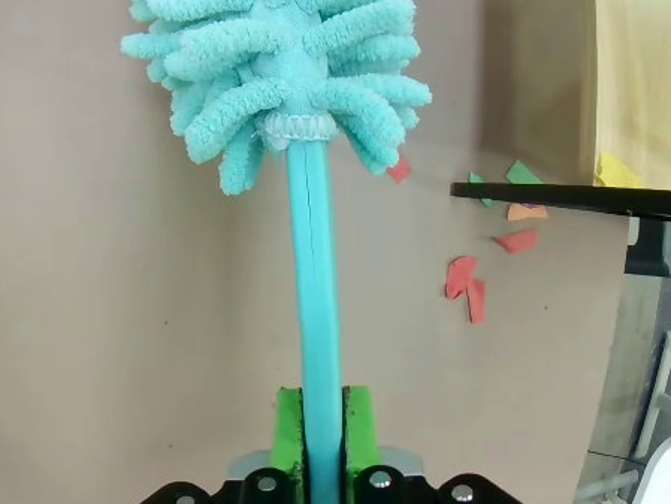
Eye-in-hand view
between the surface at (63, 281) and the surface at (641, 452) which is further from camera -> surface at (641, 452)
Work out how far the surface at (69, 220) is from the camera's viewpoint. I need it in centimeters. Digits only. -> 36.7
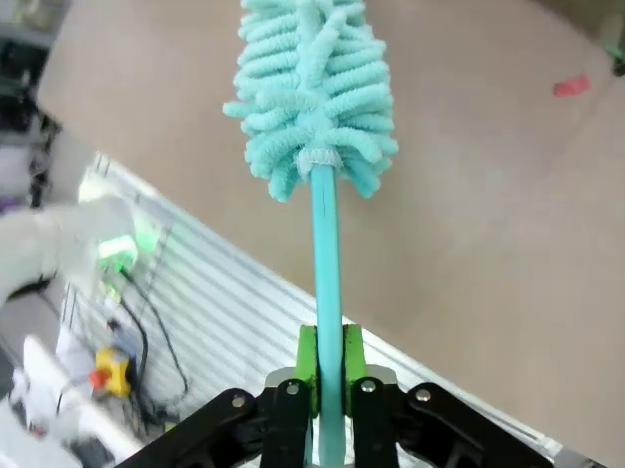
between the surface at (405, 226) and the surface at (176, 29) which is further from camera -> surface at (176, 29)
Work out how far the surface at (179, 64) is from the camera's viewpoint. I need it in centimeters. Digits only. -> 43.3
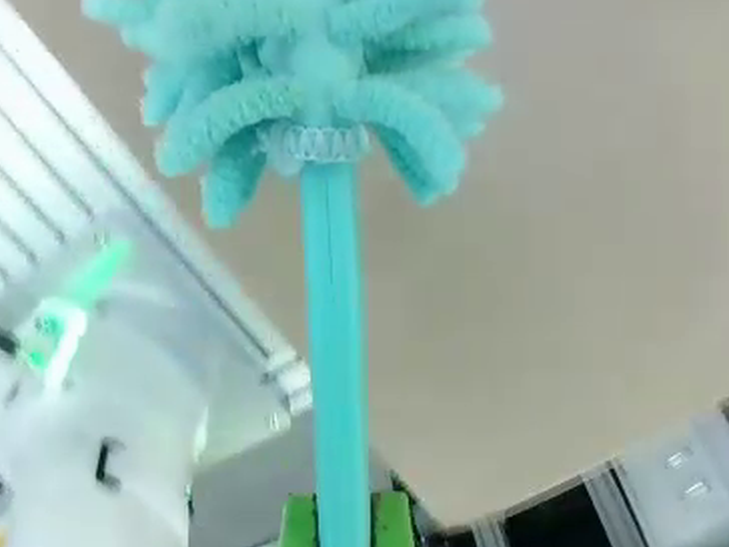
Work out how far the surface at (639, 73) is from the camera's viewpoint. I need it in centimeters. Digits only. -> 32.8
